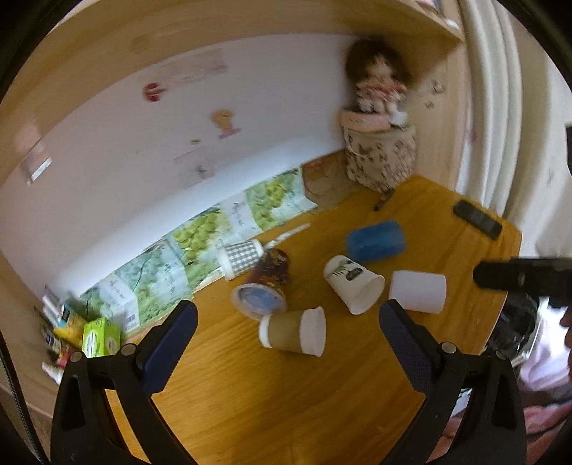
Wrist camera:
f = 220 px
1. whats closer to the camera the wooden table at (286, 393) or the blue cup at (376, 240)
Answer in a sentence.
The wooden table at (286, 393) and the blue cup at (376, 240) differ in depth, and the closer of them is the wooden table.
2. What's the distance to the plain white cup at (418, 290) from the camera position? Answer in a sentence.
The range from the camera to the plain white cup at (418, 290) is 28.0 centimetres.
3. Of the brown paper cup at (293, 330) and the pen at (384, 200), which lies nearer to the camera? Answer in a sentence.
Between the brown paper cup at (293, 330) and the pen at (384, 200), the lens is nearest to the brown paper cup.
4. how about the patterned bag at (378, 158), is it farther than 72 centimetres from the camera
Answer yes or no.
No.
5. Quick sanity check: the checked cup at (240, 255) more than 88 centimetres out from the camera? Answer yes or no.
No.
6. In this picture, how far from the camera is the blue lid at (263, 289)? Answer in a sentence.
The image puts the blue lid at (263, 289) at a depth of 30.9 centimetres.
7. Would the surface at (148, 284) be more than 34 centimetres from the camera in this shot? Answer yes or no.
Yes.
